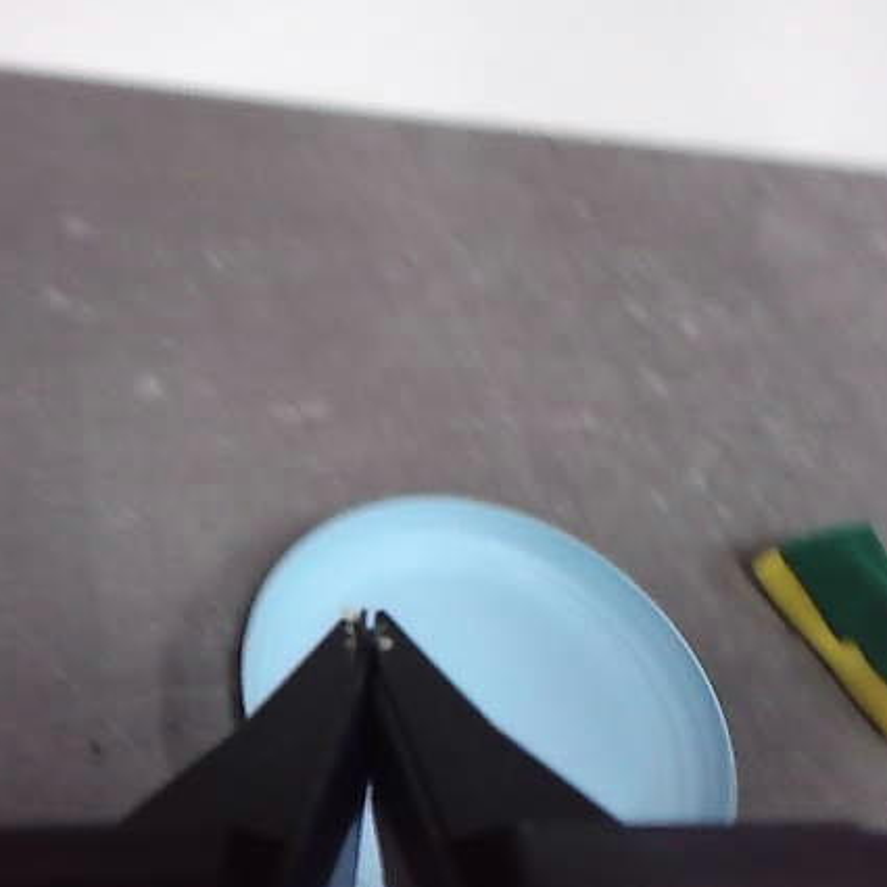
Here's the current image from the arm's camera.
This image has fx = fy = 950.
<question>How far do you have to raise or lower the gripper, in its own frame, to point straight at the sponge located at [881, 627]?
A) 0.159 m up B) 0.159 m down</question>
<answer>B)</answer>
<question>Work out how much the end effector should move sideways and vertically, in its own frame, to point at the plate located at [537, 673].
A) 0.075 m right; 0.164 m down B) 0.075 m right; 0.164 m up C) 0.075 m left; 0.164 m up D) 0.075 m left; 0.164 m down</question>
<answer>A)</answer>
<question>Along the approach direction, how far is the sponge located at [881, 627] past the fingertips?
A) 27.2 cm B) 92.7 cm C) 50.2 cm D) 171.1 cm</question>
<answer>A)</answer>
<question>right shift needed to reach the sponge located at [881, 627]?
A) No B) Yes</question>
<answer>B)</answer>
